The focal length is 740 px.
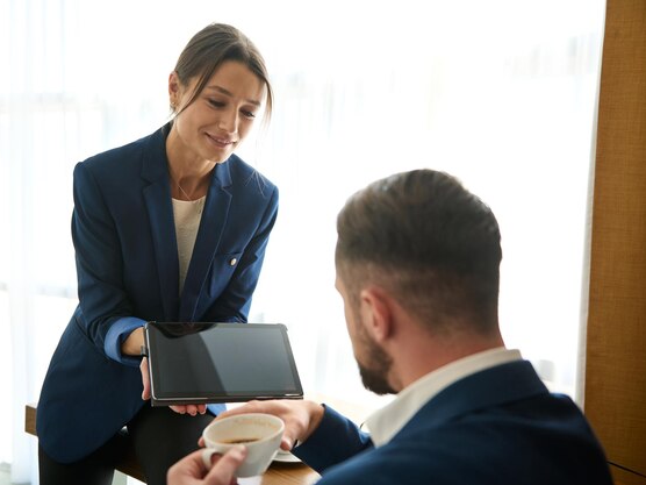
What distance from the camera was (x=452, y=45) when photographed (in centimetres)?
204

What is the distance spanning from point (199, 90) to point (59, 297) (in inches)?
65.9

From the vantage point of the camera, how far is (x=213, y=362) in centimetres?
142

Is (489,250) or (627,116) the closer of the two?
(489,250)

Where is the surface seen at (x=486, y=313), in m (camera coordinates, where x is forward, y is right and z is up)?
(0.93, 0.20, -0.09)

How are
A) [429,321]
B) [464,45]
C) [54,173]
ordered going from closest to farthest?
[429,321] → [464,45] → [54,173]

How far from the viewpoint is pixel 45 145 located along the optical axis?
2.97 metres

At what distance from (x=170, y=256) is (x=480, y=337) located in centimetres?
95

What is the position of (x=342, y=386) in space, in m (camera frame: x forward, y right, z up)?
(2.33, 0.06, -0.45)

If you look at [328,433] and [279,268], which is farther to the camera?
[279,268]

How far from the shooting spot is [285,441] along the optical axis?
115 centimetres

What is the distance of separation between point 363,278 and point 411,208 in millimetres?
115

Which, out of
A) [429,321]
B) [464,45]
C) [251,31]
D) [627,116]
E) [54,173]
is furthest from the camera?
[54,173]

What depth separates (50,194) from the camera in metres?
2.99

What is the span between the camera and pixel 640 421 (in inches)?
66.3

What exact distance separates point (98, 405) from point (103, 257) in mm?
332

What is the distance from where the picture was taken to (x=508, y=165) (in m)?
1.96

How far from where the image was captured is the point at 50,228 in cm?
299

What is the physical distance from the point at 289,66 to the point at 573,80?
904 mm

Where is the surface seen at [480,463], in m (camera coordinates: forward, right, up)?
(0.76, 0.16, -0.23)

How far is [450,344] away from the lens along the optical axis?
92 cm

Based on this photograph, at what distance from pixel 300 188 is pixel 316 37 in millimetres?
469

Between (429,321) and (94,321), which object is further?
(94,321)
